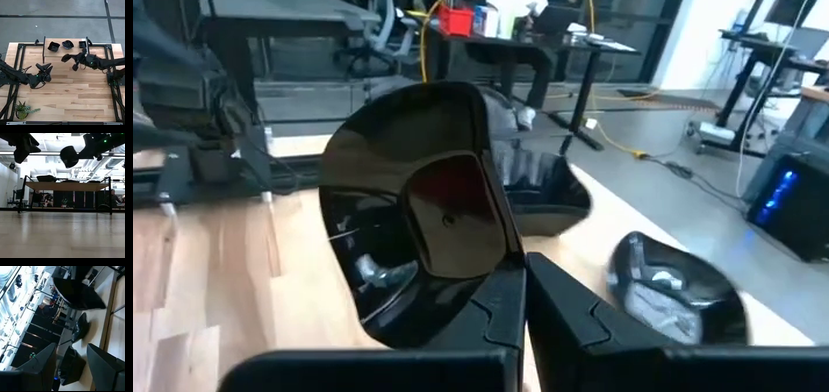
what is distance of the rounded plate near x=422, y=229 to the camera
0.13 m
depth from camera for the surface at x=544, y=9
2.64 m
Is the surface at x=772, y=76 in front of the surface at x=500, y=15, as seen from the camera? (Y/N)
N
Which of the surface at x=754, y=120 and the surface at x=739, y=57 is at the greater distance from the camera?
the surface at x=739, y=57
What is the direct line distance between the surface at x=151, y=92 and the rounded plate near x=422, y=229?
0.46 m
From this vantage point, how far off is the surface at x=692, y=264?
0.25 m
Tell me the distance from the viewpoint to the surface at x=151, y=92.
0.42 m
